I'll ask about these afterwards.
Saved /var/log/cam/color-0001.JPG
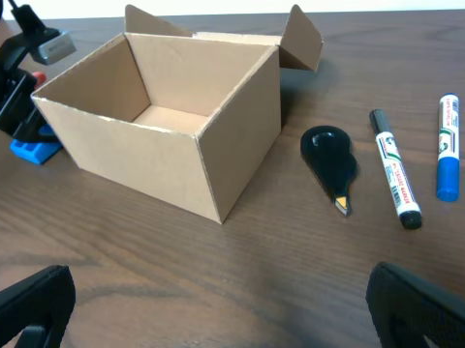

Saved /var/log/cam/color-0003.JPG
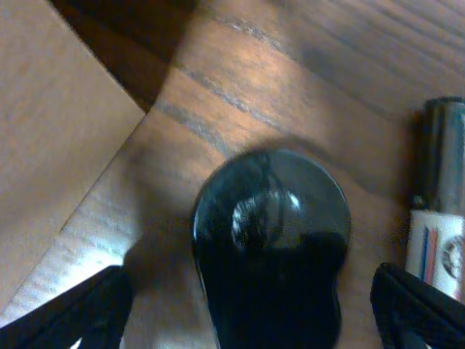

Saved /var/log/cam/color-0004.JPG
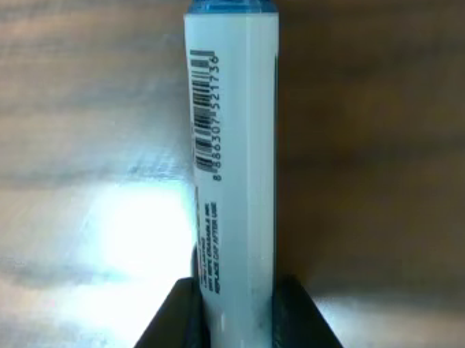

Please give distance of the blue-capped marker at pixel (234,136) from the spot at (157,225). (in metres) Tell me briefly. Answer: Straight line: 0.036 m.
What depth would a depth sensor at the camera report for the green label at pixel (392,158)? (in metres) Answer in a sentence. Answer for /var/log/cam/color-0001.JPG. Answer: That's 0.278 m.
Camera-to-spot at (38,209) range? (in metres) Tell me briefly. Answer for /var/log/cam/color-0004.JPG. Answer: 0.103 m, roughly.
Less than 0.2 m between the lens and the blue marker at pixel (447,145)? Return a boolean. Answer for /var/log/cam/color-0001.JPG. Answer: False
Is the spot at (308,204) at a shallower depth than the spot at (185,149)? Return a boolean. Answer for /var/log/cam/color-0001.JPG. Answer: False
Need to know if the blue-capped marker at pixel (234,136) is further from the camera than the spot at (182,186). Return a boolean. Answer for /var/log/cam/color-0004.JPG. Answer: False
